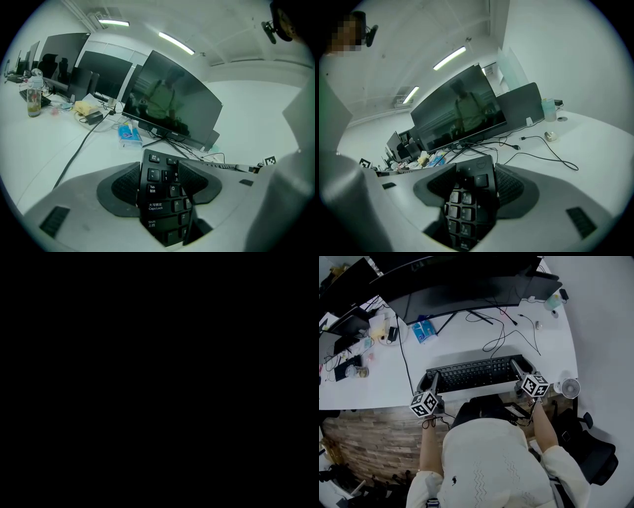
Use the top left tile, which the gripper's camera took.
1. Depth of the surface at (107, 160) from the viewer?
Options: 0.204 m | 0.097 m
0.204 m
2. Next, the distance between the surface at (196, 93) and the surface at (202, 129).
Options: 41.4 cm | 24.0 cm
24.0 cm
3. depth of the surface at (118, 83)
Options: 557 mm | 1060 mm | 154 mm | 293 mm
557 mm
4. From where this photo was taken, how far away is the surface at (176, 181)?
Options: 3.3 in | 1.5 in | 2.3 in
3.3 in
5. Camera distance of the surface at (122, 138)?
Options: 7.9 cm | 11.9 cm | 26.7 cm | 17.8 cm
26.7 cm
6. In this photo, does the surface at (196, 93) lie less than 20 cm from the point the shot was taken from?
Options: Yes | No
No
